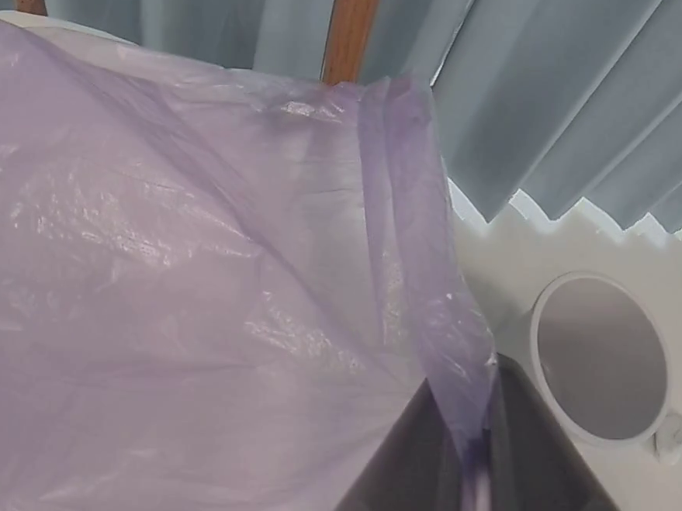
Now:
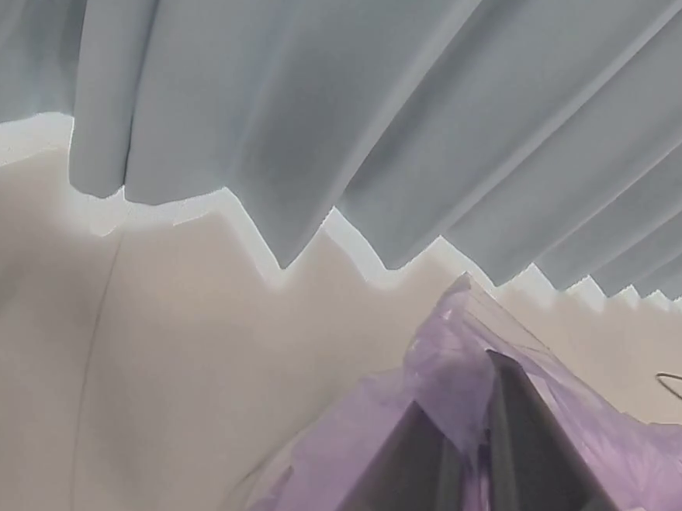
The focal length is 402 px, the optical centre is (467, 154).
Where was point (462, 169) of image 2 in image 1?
[600, 150]
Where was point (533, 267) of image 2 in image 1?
[649, 215]
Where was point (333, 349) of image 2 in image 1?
[521, 272]
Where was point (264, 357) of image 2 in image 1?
[482, 277]
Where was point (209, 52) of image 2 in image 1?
[458, 100]
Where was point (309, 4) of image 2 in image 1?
[508, 64]
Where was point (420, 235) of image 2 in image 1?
[573, 194]
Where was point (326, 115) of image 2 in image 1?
[523, 128]
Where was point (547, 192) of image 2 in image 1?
[657, 160]
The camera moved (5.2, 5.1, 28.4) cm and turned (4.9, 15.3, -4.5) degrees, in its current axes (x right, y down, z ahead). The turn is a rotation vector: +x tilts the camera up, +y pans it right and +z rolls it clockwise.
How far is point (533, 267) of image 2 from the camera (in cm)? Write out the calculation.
Same point in image 1: (649, 215)
Lens distortion: too large to triangulate
Depth ≈ 84.3 cm
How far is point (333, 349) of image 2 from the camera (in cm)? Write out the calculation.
Same point in image 1: (521, 272)
Lens distortion: too large to triangulate
Depth ≈ 46.8 cm
